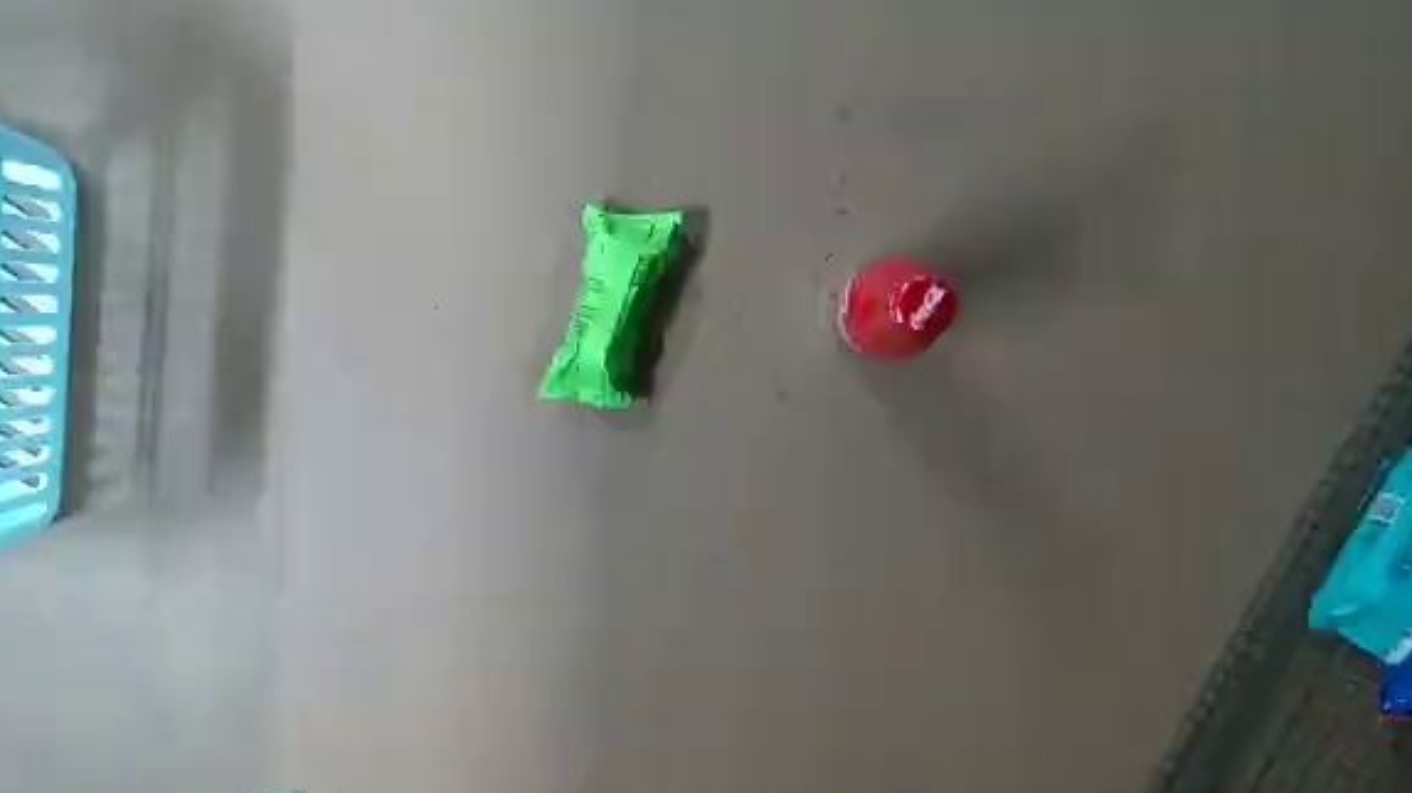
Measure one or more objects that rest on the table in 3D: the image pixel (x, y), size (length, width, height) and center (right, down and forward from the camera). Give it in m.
red bottle: [895, 306]; [0.048, 0.038, 0.184]; [0.087, -0.046, 0.504] m
green snack packet: [624, 252]; [0.123, 0.056, 0.044]; [-0.057, -0.054, 0.577] m

